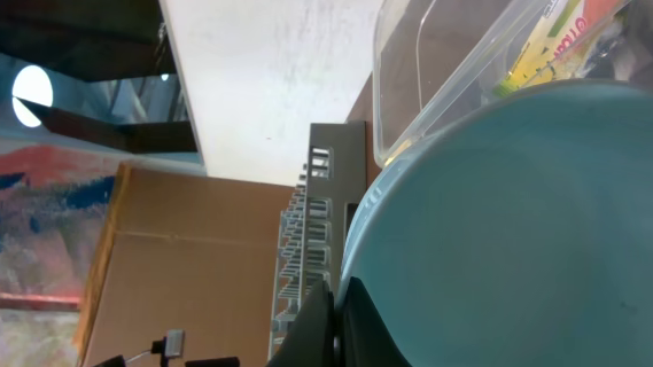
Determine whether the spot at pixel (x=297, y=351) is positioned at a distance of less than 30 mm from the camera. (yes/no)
No
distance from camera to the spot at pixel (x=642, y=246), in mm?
116
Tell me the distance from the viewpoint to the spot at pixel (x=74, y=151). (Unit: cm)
121.7
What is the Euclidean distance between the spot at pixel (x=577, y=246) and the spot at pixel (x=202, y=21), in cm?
61.5
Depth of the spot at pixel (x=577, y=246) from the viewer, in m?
0.122
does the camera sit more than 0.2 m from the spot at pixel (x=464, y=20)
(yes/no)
Yes
